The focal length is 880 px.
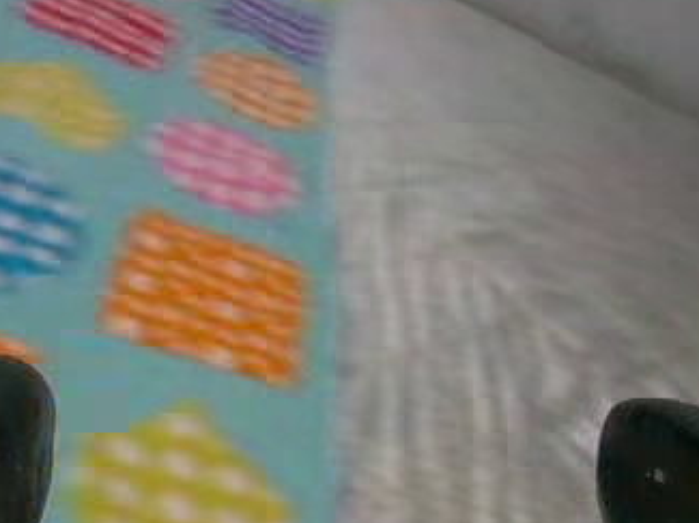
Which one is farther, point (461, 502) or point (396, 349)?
point (396, 349)

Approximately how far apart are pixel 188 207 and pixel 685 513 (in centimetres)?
60.0

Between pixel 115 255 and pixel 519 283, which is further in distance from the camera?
pixel 519 283

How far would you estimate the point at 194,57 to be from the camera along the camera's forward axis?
86.0 cm

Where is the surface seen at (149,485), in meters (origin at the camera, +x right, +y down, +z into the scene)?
(-0.106, 0.119, 0.451)

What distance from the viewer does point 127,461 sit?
1.499ft

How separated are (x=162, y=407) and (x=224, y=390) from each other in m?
0.047

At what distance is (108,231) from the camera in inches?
23.62

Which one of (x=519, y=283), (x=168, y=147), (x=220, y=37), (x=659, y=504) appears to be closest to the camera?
(x=659, y=504)

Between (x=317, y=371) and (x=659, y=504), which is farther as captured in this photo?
(x=317, y=371)

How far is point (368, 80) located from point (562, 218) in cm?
26.1

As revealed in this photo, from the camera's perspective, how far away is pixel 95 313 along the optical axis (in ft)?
1.748

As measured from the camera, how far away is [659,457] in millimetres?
92

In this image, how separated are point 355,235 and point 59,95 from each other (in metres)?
0.266

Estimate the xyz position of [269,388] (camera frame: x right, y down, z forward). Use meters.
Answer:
(-0.051, 0.081, 0.552)

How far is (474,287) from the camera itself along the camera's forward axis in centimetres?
77.4

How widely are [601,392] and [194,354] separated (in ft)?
1.193

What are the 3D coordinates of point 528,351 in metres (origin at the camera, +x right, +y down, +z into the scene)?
(0.146, 0.076, 0.735)

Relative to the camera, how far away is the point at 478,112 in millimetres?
1089

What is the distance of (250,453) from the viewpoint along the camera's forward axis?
1.647 feet

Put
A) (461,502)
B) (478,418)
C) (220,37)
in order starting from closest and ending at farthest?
(461,502) < (478,418) < (220,37)

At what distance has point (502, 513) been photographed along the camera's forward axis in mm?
568

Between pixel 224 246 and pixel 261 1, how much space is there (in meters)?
0.481
